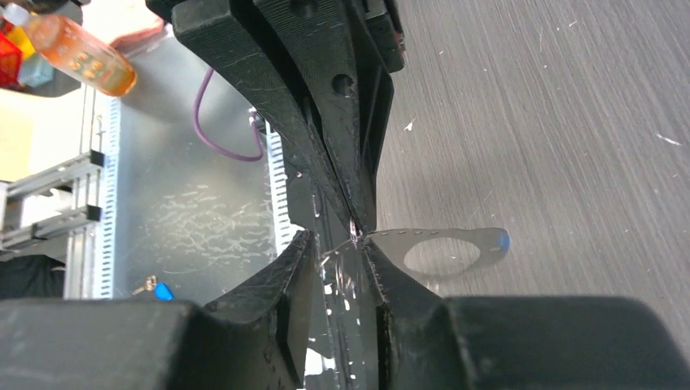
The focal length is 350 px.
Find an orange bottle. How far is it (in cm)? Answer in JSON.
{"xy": [72, 50], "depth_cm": 61.4}
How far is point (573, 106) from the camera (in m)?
0.433
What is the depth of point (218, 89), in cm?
64.6
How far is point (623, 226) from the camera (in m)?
0.387
